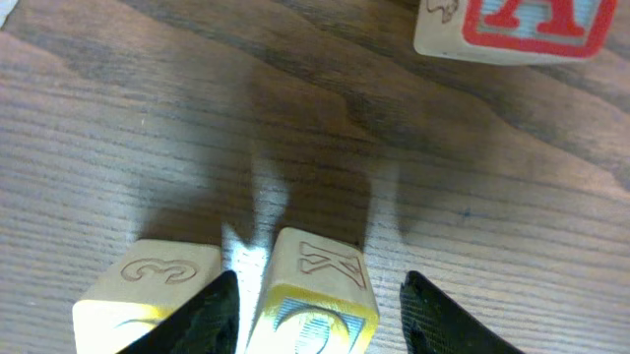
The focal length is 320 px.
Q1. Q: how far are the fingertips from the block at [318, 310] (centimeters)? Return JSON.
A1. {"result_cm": 1.3}

